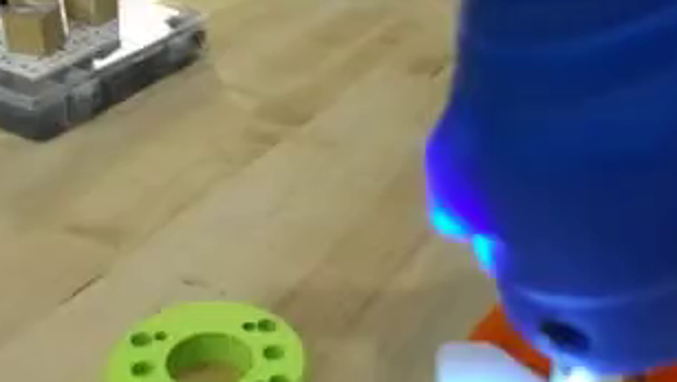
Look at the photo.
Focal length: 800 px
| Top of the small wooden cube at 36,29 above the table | 2.6 inches |
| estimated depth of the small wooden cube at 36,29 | 21.6 inches |
